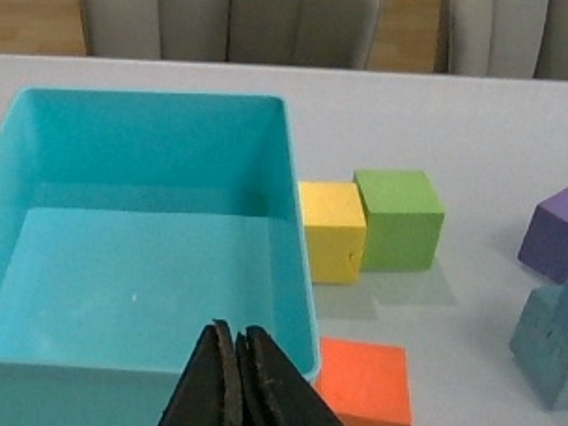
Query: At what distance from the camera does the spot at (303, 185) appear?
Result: Estimated at 61 centimetres.
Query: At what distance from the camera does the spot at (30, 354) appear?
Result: Estimated at 51 centimetres.
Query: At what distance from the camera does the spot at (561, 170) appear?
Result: Estimated at 79 centimetres.
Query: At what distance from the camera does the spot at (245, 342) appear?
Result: Estimated at 9 centimetres.
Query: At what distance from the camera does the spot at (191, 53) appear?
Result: Estimated at 109 centimetres.
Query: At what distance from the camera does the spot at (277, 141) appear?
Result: Estimated at 63 centimetres.
